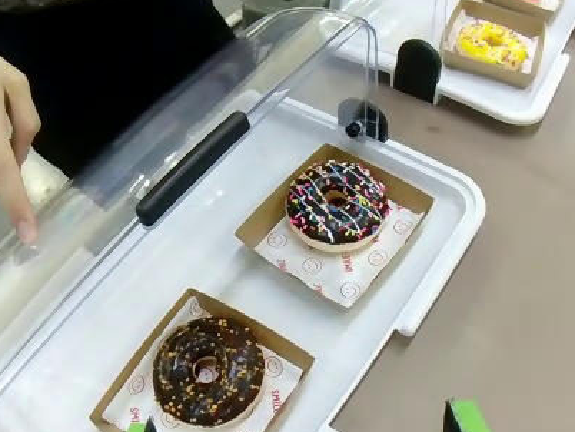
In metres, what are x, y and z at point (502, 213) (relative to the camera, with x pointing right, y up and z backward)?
(0.220, 0.005, -0.500)

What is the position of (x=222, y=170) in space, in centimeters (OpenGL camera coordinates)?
(-6.9, 4.8, -54.9)

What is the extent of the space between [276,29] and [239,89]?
0.09m

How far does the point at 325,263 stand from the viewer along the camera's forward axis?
459mm

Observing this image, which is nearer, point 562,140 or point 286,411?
point 286,411

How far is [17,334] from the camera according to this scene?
27.6 centimetres

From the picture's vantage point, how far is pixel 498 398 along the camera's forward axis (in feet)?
1.29

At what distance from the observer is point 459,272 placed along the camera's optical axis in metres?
0.47

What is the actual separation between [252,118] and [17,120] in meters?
0.16

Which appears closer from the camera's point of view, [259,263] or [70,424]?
[70,424]

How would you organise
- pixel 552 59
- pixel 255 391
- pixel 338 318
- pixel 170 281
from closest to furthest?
pixel 255 391 → pixel 338 318 → pixel 170 281 → pixel 552 59

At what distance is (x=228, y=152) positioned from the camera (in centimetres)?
31.6

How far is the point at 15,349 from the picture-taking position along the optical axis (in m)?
0.27

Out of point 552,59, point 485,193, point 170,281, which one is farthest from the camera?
point 552,59

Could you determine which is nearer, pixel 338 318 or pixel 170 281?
pixel 338 318

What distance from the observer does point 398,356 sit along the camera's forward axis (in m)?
0.42

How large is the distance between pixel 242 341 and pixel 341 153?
0.22 meters

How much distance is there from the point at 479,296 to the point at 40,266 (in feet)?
1.20

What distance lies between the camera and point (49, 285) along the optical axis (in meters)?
0.29

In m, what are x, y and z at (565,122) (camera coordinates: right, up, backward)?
(0.341, 0.122, -0.571)

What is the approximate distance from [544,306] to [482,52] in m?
0.34

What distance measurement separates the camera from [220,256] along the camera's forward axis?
0.49 meters

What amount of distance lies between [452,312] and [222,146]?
262 mm
